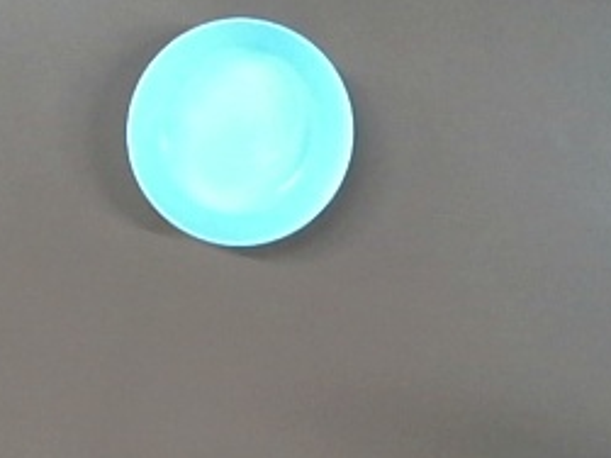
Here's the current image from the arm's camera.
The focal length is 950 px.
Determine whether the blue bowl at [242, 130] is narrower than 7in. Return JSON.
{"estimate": true}

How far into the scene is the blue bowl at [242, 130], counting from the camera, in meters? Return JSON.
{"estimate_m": 0.537}

